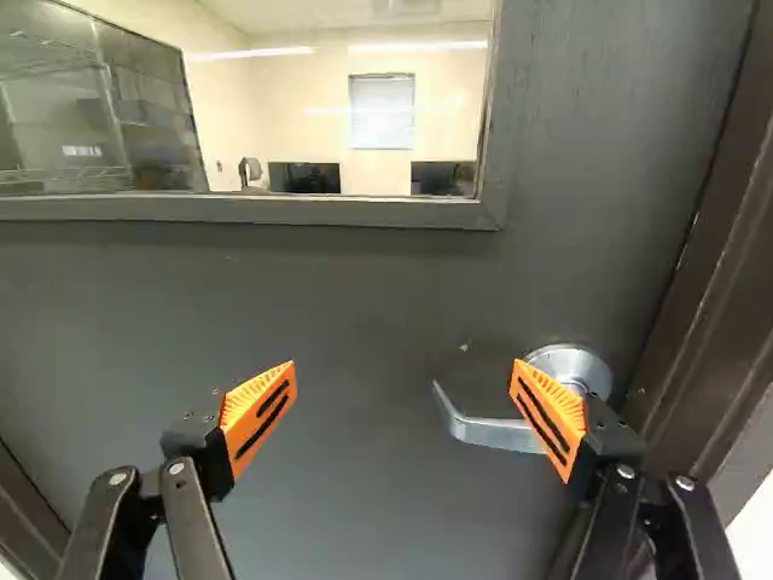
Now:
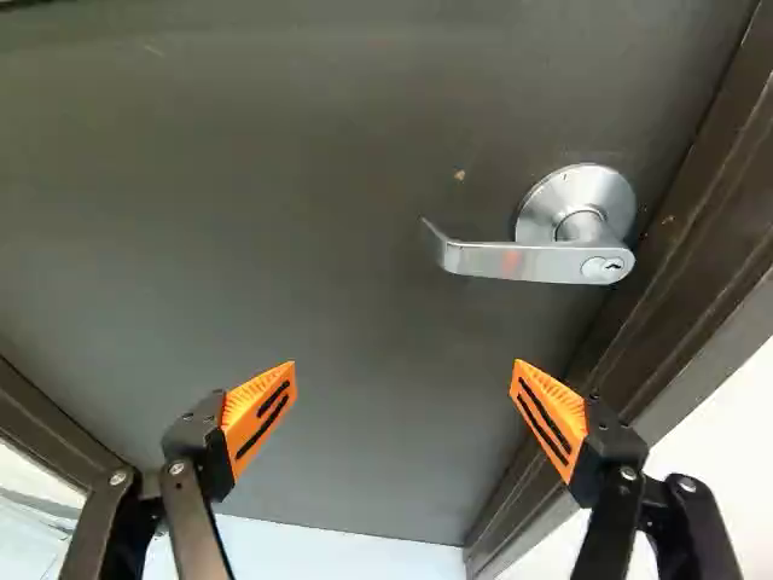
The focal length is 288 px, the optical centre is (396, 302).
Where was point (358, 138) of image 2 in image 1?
[379, 320]
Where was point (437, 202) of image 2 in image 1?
[444, 366]
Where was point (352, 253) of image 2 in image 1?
[368, 400]
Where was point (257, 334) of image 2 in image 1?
[272, 463]
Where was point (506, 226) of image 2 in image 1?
[504, 386]
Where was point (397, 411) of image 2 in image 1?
[405, 544]
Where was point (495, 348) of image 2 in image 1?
[502, 487]
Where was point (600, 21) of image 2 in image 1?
[565, 257]
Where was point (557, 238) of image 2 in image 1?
hidden
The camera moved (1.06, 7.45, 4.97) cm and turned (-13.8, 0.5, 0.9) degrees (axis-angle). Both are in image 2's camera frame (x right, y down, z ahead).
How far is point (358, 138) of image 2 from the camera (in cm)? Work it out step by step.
Match in image 1: (379, 320)
Lens distortion: small
With the camera's turn undone = (379, 320) rotated by (13.8, -0.5, -0.9) degrees = (376, 250)
Parallax in y = 250 - 138 = 112 px
Pixels from centre = 250 - 302 = -52 px
Depth = (focal length * move down - pixels from centre * move ahead) / parallax = (288 * 7.45 - (-52) * 4.97) / 112 = (2145.6 - (-258.44)) / 112 = 2404.04 / 112 = 21.5 cm
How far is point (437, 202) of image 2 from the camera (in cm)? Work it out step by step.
Match in image 1: (444, 366)
Lens distortion: small
With the camera's turn undone = (444, 366) rotated by (13.8, -0.5, -0.9) degrees = (441, 295)
Parallax in y = 295 - 202 = 93 px
Pixels from centre = 295 - 302 = -7 px
Depth = (focal length * move down - pixels from centre * move ahead) / parallax = (288 * 7.45 - (-7) * 4.97) / 93 = (2145.6 - (-34.79)) / 93 = 2180.39 / 93 = 23.4 cm
